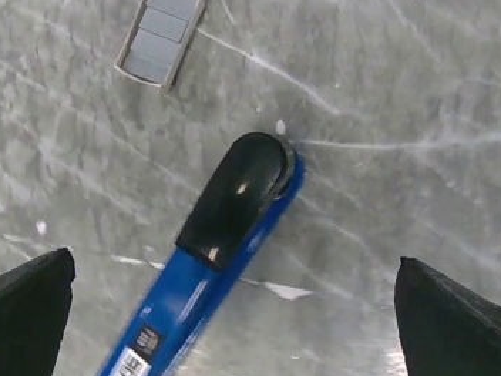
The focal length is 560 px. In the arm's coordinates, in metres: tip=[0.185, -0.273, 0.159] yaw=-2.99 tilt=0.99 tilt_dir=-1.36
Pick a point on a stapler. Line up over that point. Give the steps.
Stapler: pixel (258, 178)
Where the gripper would land: (269, 266)
Error right in the picture ~ -0.001 m
Error up in the picture ~ 0.039 m
Picture right, in the arm's axes = (cos(yaw), sin(yaw)) = (cos(-2.99), sin(-2.99)) = (-0.989, -0.151)
Picture up, in the arm's axes = (-sin(yaw), cos(yaw)) = (0.151, -0.989)
Move = error right * picture right + error up * picture up = -0.001 * (-0.989, -0.151) + 0.039 * (0.151, -0.989) = (0.007, -0.038) m
Goal = tip + move = (0.185, -0.273) + (0.007, -0.038) = (0.192, -0.311) m
Distance to move = sqrt(0.007**2 + (-0.038)**2) = 0.039 m
Lined up before the move (within 0.02 m)? 0.039 >= 0.02, so no
